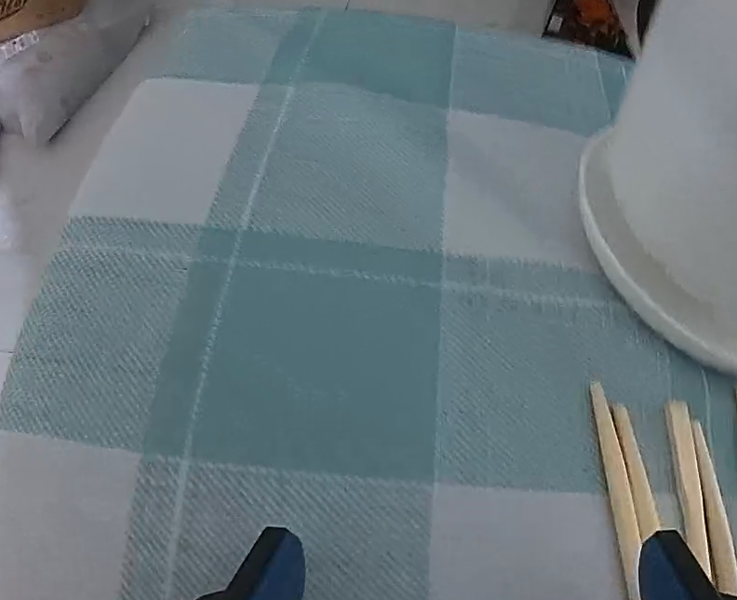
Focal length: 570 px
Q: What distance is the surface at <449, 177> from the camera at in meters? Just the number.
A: 0.189
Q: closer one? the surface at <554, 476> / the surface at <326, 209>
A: surface at <554, 476>
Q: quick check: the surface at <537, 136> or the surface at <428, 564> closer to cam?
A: surface at <428, 564>
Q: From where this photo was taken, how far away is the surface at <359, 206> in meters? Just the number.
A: 0.179
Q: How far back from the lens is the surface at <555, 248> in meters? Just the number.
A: 0.175
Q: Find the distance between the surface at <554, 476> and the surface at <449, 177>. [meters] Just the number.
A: 0.104
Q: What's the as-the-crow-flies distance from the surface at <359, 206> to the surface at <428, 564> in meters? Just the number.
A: 0.108
